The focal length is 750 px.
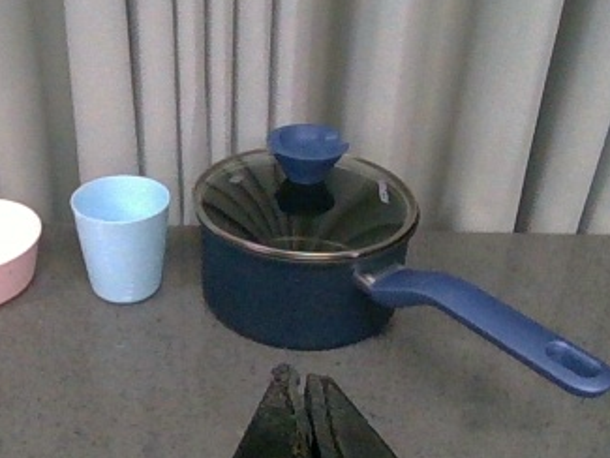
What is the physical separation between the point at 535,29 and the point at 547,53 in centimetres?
2.5

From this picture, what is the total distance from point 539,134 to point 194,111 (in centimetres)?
31.1

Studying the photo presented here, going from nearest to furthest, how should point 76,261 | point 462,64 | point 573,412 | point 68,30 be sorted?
point 573,412, point 68,30, point 76,261, point 462,64

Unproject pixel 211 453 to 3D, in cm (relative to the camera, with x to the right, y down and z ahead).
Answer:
(-5.8, 13.8, 45.5)

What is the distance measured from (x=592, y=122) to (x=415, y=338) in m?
0.253

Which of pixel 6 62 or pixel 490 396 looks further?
pixel 6 62

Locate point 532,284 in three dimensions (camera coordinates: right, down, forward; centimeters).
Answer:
(19.0, 4.7, 65.7)

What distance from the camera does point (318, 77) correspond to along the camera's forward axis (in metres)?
0.650

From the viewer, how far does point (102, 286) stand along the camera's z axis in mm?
575

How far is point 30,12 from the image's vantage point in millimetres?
599

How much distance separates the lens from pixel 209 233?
0.534m

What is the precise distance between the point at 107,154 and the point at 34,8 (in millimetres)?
136

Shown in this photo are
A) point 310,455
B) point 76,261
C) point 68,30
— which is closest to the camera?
point 310,455

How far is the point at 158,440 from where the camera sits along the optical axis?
460 millimetres

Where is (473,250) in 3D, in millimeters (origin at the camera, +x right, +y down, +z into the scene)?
(151, 20, 699)

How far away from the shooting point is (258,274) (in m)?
0.517

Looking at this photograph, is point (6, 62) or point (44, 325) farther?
point (6, 62)

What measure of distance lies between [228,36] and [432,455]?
1.144 feet

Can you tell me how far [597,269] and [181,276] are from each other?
364mm

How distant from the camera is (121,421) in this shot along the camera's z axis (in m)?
0.471

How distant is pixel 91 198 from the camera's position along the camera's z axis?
58.3 centimetres

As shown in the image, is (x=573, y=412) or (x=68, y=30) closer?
(x=573, y=412)

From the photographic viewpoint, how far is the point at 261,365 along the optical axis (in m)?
0.532
